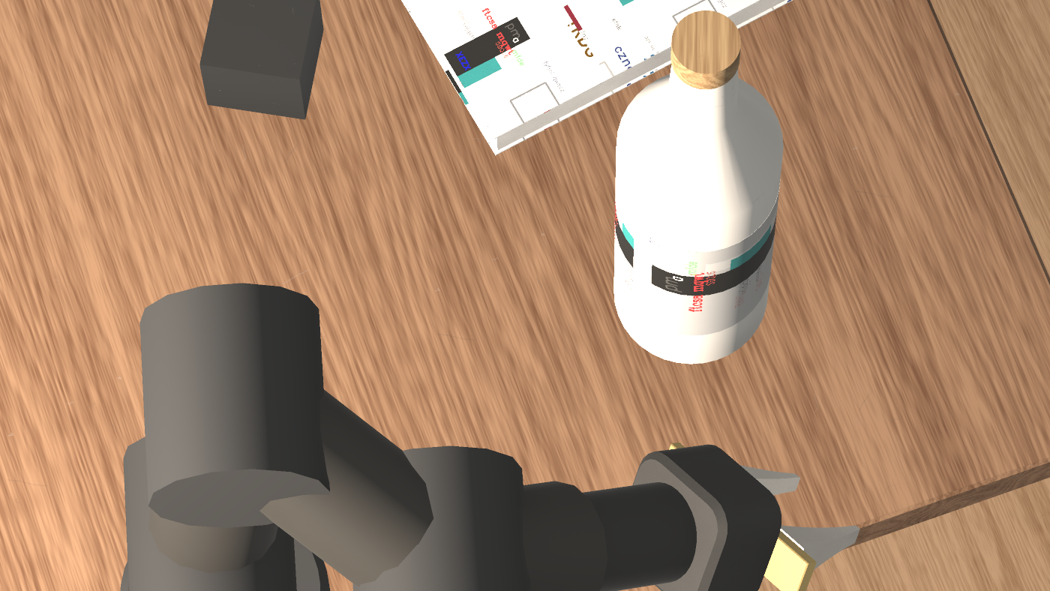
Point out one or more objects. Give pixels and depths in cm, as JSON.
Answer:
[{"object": "bottle", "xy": [696, 200], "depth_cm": 204.3}]

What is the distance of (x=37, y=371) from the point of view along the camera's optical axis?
2.230 meters

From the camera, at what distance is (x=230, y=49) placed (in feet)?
7.335

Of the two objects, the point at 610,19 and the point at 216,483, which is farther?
the point at 610,19

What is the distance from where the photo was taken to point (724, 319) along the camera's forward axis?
217.7 cm

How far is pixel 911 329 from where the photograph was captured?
2232 millimetres

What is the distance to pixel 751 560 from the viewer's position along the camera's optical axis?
2.029 metres

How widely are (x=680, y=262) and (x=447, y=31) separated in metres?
0.231

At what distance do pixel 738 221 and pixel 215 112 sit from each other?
0.336m

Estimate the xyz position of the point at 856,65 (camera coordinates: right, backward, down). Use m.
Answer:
(0.167, -2.283, -0.115)

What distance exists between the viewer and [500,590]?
1.915 metres

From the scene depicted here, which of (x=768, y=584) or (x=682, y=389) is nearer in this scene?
(x=682, y=389)

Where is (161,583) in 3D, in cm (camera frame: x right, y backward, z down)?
(-16.2, -203.2, 12.9)

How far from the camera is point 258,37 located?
2.238m

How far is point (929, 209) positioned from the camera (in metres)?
2.255

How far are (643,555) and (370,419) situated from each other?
26.3 centimetres

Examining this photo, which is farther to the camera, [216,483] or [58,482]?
[58,482]

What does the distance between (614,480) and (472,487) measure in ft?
0.946
